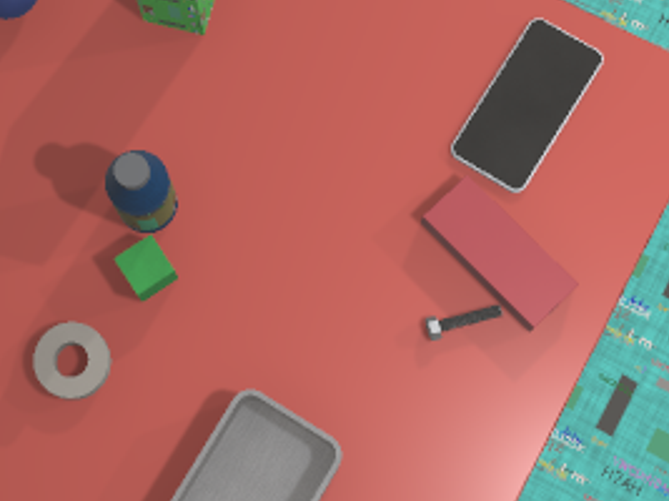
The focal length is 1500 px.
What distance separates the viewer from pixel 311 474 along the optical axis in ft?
4.450

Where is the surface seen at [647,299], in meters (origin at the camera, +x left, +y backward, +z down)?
(-0.410, -2.038, 0.062)

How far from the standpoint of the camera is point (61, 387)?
1352 millimetres

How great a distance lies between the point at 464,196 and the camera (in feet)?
4.528

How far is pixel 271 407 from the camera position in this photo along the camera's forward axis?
4.378 ft

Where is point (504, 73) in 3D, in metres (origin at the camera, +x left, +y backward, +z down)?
(-0.160, -1.426, -0.166)

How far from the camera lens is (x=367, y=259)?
139.8 centimetres

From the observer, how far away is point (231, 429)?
4.471 feet

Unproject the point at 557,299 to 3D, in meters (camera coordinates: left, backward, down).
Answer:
(-0.196, -1.363, 0.042)

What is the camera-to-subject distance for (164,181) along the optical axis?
1312 mm

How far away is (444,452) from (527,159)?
0.278m

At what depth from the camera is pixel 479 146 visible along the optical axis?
1.411 m

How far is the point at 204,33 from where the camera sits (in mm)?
1435
